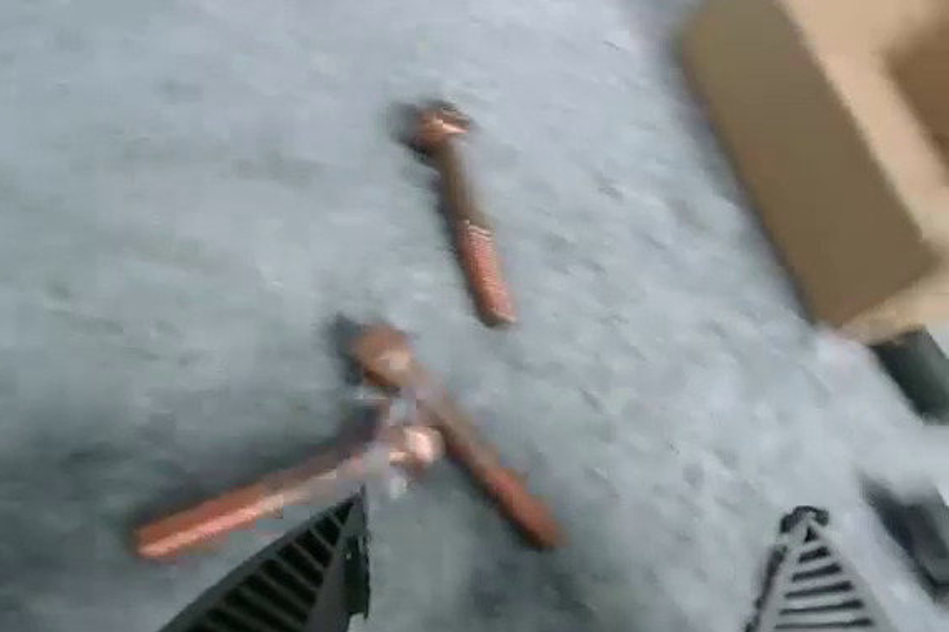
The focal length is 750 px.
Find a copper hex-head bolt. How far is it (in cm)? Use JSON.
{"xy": [440, 120], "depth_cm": 24.4}
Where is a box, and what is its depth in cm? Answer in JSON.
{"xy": [824, 92], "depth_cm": 27.3}
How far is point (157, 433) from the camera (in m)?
0.18
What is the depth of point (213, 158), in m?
0.22
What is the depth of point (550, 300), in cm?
24.5
